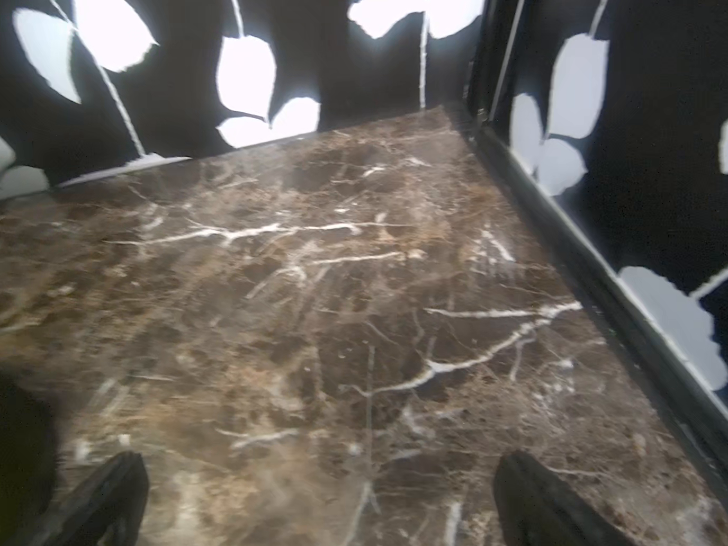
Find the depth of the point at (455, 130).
About 44.1 cm.
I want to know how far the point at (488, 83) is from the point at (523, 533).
About 49.6 cm.
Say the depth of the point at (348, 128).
About 45.5 cm.
